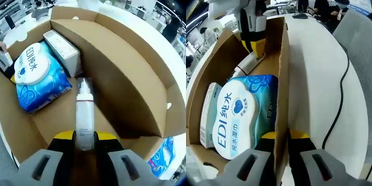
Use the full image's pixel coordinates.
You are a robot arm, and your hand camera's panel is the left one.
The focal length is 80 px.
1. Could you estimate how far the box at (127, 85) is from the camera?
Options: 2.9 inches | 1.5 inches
2.9 inches
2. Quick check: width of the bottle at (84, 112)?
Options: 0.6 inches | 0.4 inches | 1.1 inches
1.1 inches
